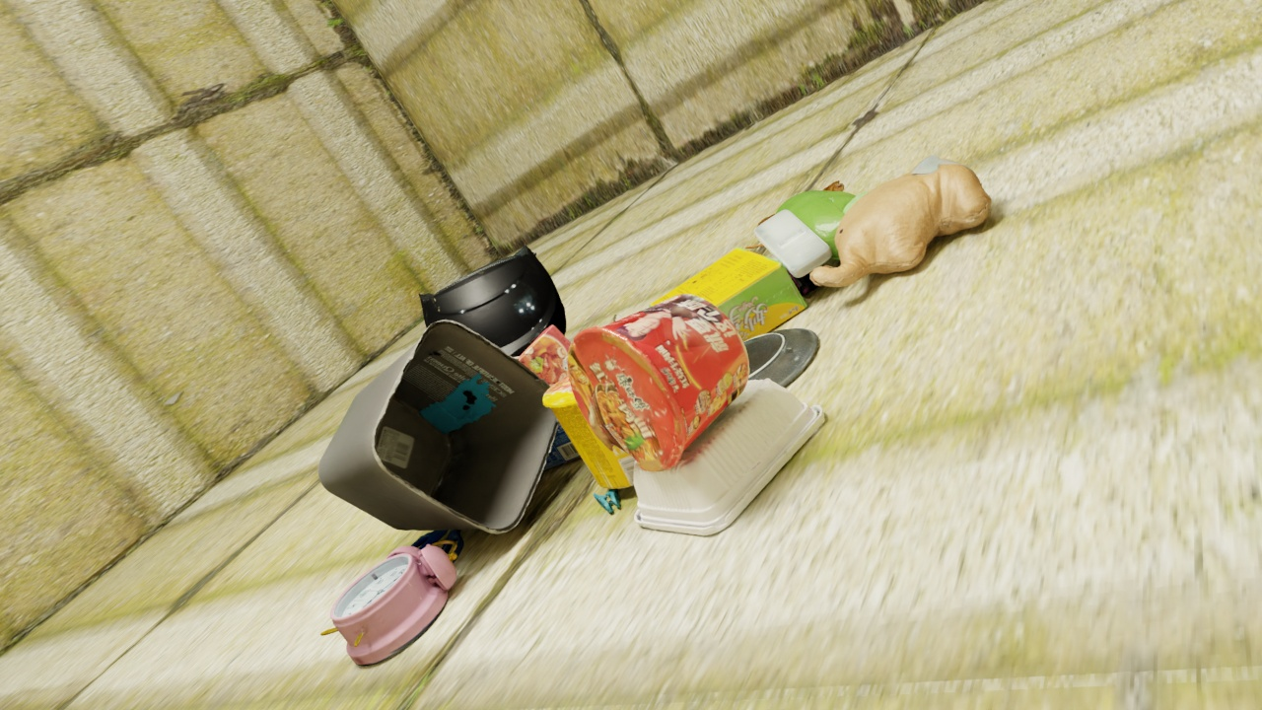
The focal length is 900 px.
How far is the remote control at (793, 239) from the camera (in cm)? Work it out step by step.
Edge pixels: (768, 217), (817, 267)
Physical span across the line of sight ≈ 8.8 cm
Apparent span = √((817 - 768)² + (267 - 217)²) = 70 px
Distance = focal length × physical span / apparent span = 900 × 8.8 / 70 = 113.1 cm
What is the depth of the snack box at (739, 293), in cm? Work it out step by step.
Edge pixels: (653, 303), (806, 306)
Physical span across the line of sight ≈ 20.3 cm
Apparent span = √((806 - 653)² + (306 - 303)²) = 153 px
Distance = focal length × physical span / apparent span = 900 × 20.3 / 153 = 119.4 cm
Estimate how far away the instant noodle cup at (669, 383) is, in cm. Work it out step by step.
Edge pixels: (713, 305), (596, 434)
Physical span across the line of sight ≈ 15.2 cm
Apparent span = √((713 - 596)² + (434 - 305)²) = 174 px
Distance = focal length × physical span / apparent span = 900 × 15.2 / 174 = 78.6 cm
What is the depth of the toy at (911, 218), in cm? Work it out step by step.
Edge pixels: (811, 281), (975, 175)
Physical span across the line of sight ≈ 22.8 cm
Apparent span = √((975 - 811)² + (281 - 175)²) = 195 px
Distance = focal length × physical span / apparent span = 900 × 22.8 / 195 = 105.2 cm
